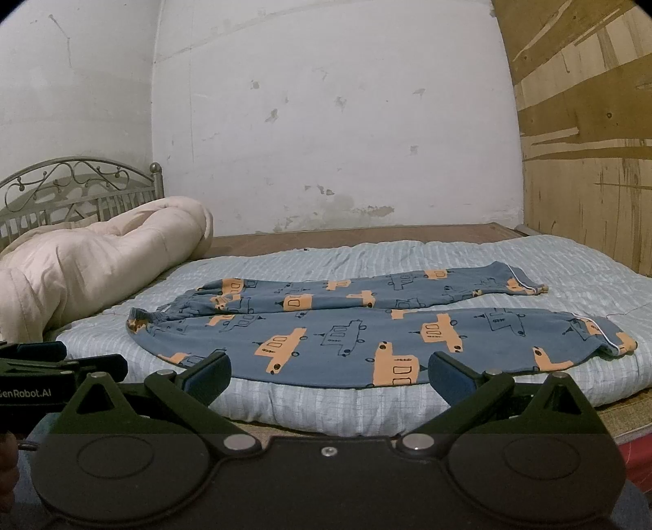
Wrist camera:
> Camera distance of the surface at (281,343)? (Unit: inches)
13.4 inches
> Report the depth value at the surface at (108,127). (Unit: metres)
1.338 metres
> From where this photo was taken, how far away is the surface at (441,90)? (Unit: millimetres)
1322 millimetres
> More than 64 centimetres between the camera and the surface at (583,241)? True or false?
true
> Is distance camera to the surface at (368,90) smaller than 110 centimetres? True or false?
false
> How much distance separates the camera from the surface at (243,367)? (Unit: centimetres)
29.5 centimetres
